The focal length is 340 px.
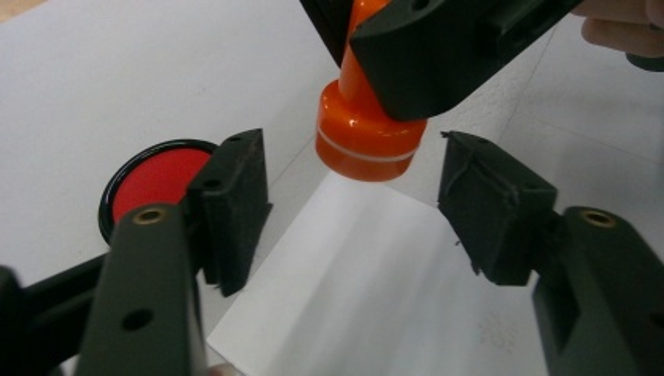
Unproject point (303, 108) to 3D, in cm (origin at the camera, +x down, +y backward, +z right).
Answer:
(-4.9, -21.1, -1.8)

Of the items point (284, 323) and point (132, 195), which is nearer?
point (284, 323)

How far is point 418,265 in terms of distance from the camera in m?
0.15

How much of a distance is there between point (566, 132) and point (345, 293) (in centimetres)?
15.6

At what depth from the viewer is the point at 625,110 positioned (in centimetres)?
19.9

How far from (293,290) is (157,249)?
90 mm

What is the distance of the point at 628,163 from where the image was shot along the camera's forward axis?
0.18m

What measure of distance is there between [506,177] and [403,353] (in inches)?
3.34

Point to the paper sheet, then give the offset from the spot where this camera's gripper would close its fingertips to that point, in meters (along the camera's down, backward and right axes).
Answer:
(376, 282), offset (0.046, -0.041, 0.015)

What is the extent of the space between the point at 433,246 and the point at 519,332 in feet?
0.15

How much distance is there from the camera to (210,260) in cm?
8.3

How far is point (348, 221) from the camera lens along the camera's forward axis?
16.6cm

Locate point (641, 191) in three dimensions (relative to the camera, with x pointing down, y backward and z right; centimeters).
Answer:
(0.2, -16.8, 15.4)

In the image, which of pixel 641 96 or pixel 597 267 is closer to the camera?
pixel 597 267

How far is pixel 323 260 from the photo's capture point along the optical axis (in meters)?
0.16

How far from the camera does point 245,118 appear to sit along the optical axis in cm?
20.9

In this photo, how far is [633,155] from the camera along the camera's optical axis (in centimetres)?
18.1

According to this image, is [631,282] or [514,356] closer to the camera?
[631,282]
